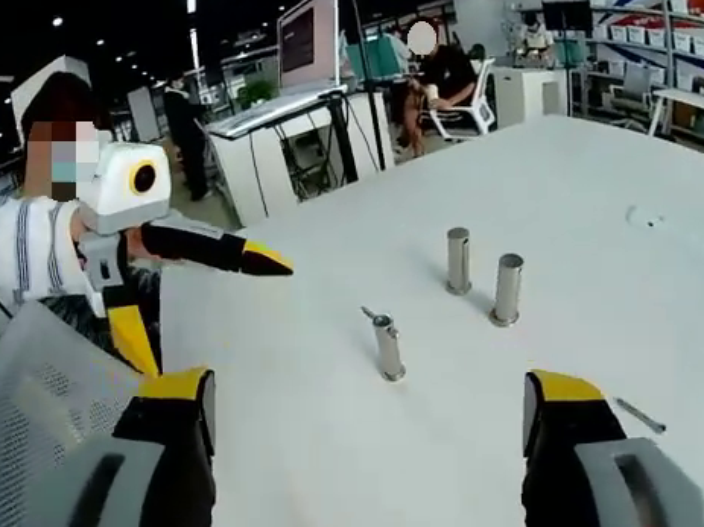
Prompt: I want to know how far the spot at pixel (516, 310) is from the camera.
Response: 0.25 meters

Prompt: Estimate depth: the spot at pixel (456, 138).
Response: 2.05 meters

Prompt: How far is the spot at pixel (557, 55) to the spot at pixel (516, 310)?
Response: 4.38 meters

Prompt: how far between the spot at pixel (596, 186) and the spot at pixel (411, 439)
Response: 0.49 meters

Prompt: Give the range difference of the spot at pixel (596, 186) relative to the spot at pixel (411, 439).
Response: 0.22 meters

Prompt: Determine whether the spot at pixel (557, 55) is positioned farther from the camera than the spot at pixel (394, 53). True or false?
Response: True

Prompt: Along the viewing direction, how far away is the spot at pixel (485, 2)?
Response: 3.82 meters

